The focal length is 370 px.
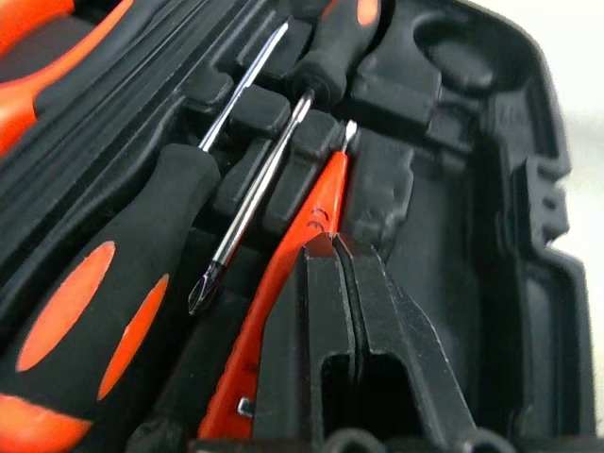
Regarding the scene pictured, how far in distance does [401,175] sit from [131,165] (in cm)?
7.9

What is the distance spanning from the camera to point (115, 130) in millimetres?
100

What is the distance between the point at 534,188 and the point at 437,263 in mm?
37

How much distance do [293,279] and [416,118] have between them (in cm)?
8.5

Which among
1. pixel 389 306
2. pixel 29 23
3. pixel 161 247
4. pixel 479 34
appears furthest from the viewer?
pixel 479 34

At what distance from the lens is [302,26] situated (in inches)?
5.88

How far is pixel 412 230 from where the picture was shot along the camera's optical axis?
12.4 cm

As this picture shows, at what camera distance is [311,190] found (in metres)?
0.110

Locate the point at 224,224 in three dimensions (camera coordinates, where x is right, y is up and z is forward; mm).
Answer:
(-22, 1, 105)

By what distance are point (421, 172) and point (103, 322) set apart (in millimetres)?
112

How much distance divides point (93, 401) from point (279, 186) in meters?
0.068

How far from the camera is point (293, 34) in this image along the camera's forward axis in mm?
146

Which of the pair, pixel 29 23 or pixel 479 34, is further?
pixel 479 34

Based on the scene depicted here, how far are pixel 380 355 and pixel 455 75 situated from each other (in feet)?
0.440

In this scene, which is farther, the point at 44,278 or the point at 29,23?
the point at 29,23

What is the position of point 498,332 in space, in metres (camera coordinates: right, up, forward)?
(0.055, -0.029, 0.103)

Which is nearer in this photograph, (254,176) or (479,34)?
(254,176)

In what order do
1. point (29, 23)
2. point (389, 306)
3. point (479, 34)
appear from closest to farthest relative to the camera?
point (389, 306) < point (29, 23) < point (479, 34)

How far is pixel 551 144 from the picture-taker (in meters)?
0.126

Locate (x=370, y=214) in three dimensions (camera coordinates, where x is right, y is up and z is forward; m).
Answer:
(0.020, 0.004, 0.107)

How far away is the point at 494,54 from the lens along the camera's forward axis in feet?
0.515

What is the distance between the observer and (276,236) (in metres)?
0.104

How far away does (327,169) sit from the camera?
0.113 metres
